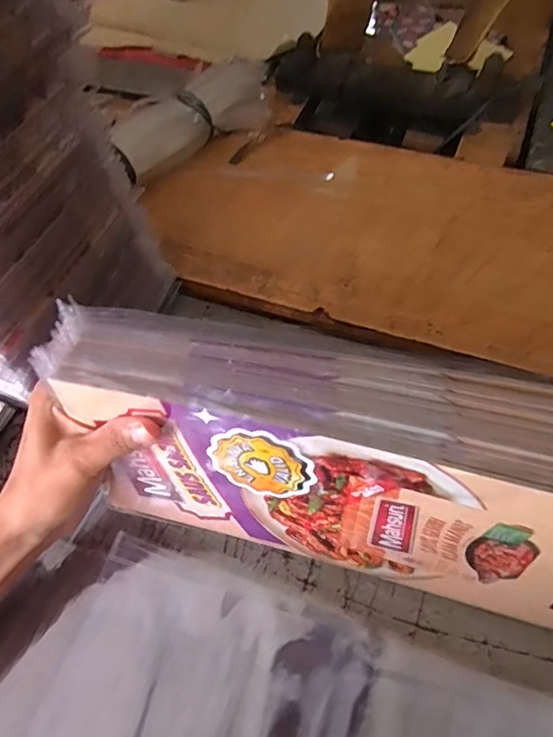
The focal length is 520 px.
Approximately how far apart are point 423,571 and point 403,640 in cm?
4.6

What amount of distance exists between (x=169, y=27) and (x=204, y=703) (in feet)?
2.335

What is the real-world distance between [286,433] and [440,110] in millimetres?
443

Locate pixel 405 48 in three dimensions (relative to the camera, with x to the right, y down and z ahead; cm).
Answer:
(14.7, -36.5, 58.9)

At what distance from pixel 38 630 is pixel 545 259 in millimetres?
438

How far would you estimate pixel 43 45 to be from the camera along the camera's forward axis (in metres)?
0.239

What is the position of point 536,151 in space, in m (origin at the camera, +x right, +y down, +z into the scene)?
(0.243, -0.203, 0.482)

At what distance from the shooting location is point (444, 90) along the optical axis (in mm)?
515

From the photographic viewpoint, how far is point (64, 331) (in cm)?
24.4

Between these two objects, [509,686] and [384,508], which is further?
[509,686]

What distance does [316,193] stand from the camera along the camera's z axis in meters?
0.468

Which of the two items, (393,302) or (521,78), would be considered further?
(521,78)

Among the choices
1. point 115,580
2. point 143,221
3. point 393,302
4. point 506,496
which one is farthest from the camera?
point 393,302

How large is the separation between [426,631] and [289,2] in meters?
0.745

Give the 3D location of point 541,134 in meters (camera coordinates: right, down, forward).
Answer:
(0.254, -0.224, 0.494)

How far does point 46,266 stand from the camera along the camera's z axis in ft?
0.973

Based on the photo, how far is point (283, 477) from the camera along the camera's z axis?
0.814 feet

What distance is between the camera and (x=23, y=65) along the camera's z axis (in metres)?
0.235

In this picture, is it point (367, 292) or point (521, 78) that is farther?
point (521, 78)

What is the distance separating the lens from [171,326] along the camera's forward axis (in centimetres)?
24.2

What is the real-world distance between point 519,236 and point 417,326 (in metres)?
0.125

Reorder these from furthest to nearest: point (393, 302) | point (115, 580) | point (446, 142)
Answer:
point (446, 142)
point (393, 302)
point (115, 580)

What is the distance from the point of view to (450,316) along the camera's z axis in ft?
1.270
